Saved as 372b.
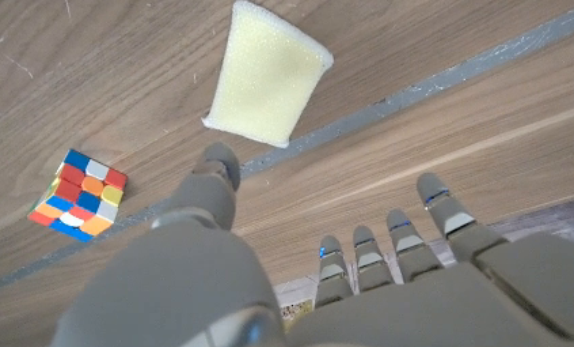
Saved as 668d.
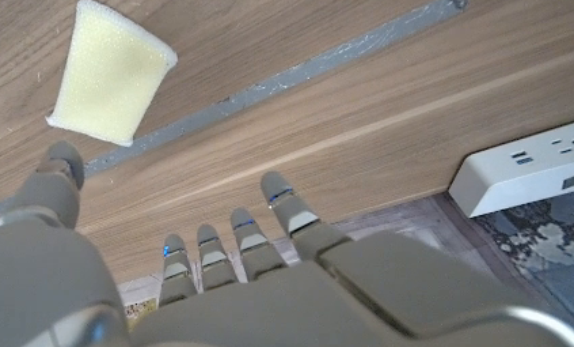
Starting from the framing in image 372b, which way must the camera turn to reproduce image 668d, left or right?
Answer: right
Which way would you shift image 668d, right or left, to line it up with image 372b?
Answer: right
